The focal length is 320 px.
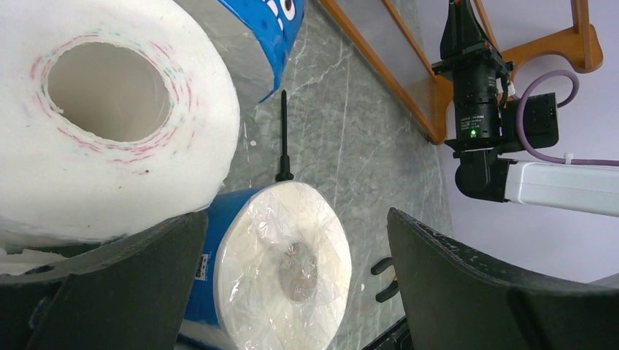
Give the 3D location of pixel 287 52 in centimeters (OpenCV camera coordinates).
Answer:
(-1.5, -9.1, 22.8)

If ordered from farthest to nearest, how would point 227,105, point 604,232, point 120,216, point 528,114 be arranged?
point 604,232
point 528,114
point 227,105
point 120,216

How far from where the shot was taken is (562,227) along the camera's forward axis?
62.9cm

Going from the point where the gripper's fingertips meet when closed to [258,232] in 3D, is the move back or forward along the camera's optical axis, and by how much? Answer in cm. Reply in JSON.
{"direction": "forward", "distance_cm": 2.1}

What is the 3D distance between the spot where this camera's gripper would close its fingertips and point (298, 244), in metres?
0.049

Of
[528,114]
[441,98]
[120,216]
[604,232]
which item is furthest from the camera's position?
[441,98]

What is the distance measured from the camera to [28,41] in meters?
0.098

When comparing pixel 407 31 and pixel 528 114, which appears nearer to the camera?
pixel 528 114

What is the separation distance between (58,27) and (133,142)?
0.043 metres

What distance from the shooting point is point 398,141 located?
580 mm

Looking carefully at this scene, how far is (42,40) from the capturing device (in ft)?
0.329

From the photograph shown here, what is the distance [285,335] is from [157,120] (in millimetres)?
128

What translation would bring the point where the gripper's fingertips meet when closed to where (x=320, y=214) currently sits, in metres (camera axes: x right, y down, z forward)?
(0.014, 0.008, 0.063)

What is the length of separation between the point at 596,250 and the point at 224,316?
0.745 meters

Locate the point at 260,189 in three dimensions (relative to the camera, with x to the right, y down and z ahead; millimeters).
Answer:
(-28, 7, 186)

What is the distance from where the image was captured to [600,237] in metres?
0.593

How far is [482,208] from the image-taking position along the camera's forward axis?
0.723 m

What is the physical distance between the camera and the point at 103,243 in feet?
0.349

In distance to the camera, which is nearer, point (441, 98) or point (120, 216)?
point (120, 216)

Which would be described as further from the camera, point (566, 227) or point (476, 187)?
point (566, 227)

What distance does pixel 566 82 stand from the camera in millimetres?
621

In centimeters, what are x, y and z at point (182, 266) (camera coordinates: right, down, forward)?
(-4.9, 3.5, 12.1)

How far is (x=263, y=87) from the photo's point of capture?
22.7 cm

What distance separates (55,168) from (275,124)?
0.255m

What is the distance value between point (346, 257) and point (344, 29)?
14.50 inches

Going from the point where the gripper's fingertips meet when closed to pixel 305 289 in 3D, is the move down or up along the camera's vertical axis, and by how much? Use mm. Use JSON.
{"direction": "down", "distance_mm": 50}

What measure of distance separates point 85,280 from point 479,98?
1.567 ft
